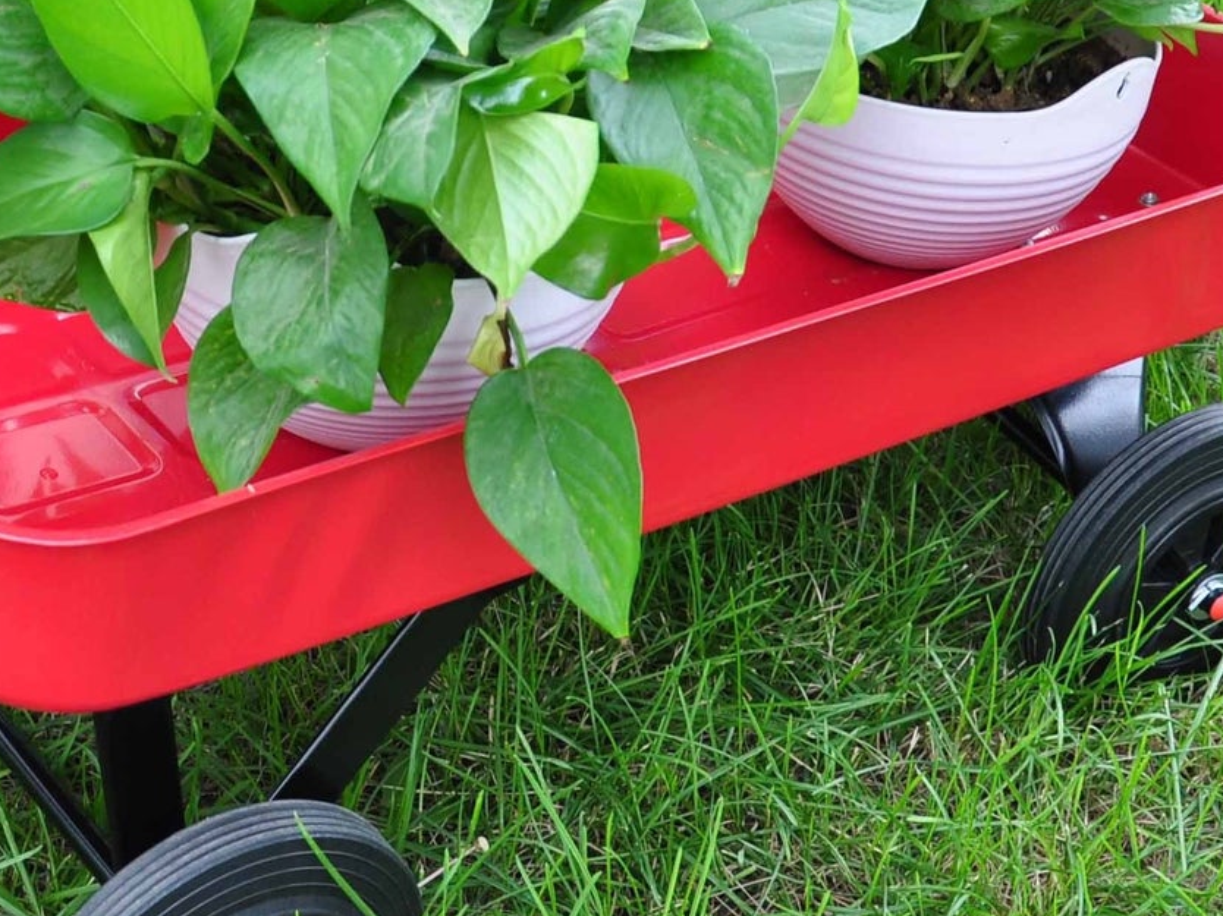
* **measured depth of the green leafy plant at 283,47 (meters):** 1.48
* **measured depth of the red wagon at 330,547 (meters):** 1.55
* **measured depth of the spot at 1122,756 (meters):** 1.90
